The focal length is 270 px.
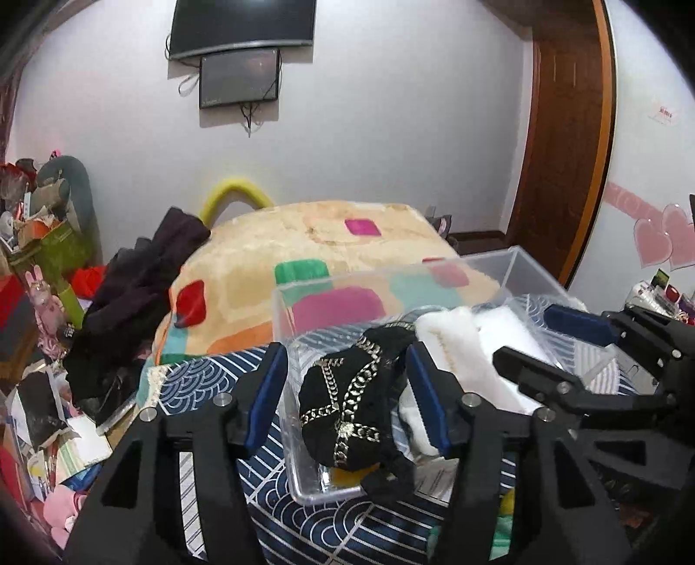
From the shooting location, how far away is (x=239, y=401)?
3.03 inches

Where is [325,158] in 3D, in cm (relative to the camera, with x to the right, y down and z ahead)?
(-12.5, -67.9, 137.2)

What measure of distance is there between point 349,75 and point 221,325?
4.563 ft

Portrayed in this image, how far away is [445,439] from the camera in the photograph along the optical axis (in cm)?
6.4

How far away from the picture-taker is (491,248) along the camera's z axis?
6.519 ft

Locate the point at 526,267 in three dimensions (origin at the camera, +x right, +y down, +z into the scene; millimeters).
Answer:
(187, -14, 236)

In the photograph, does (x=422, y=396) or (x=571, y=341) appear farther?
(x=571, y=341)

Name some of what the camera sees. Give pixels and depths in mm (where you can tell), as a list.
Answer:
- blue wave-patterned bedcover [204, 378]: 212 mm
- clear plastic box [304, 487]
- wooden door [565, 131]

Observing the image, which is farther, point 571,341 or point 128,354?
point 128,354

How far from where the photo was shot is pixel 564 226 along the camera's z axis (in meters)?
1.457

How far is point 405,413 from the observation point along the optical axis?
0.173m

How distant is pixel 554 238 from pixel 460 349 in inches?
81.30

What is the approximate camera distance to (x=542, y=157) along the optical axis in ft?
4.873

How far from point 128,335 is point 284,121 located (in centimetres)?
121.4

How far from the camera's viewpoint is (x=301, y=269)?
502 millimetres

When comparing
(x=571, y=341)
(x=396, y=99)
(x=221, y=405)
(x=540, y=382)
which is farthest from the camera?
(x=396, y=99)

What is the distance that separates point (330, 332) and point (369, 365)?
111mm

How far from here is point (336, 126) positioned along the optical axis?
1.285 m
